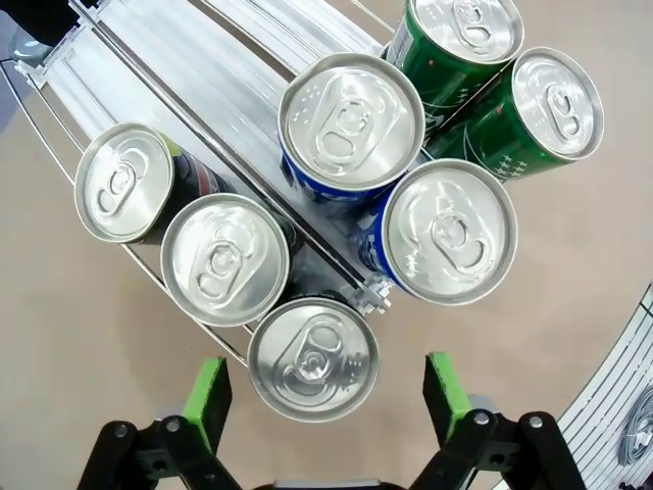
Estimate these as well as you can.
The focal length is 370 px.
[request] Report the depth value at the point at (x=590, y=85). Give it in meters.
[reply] 0.125m
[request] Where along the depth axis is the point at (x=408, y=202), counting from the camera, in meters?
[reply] 0.123m
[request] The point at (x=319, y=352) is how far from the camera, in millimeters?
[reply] 141mm
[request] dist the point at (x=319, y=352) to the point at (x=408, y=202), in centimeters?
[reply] 6.7cm
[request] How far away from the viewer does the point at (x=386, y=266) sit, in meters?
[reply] 0.130m
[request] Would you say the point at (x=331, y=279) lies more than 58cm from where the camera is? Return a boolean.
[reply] false
